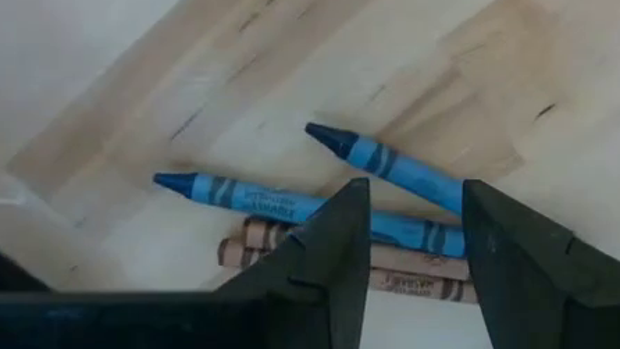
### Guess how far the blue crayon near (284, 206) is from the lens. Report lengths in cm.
around 13.0 centimeters

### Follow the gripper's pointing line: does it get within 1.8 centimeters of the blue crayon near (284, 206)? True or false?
false

